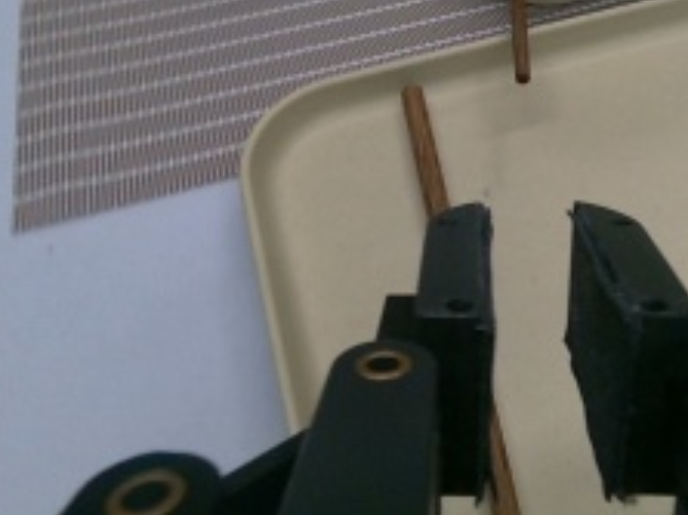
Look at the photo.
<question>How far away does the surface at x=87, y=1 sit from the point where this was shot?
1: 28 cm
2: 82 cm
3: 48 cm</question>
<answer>1</answer>
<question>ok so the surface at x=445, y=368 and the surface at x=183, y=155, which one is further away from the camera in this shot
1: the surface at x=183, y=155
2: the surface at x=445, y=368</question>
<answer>1</answer>
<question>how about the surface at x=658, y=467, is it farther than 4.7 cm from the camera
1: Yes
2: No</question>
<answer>1</answer>
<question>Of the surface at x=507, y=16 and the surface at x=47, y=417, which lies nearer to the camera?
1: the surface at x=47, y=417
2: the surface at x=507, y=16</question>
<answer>1</answer>
